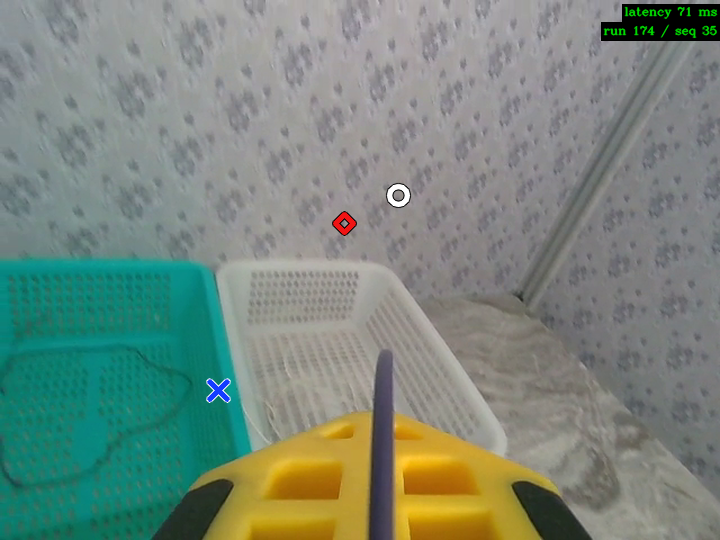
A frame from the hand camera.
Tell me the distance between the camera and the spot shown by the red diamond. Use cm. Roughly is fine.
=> 69 cm
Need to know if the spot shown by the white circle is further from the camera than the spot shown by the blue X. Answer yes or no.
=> Yes
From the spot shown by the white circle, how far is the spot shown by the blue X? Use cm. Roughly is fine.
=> 41 cm
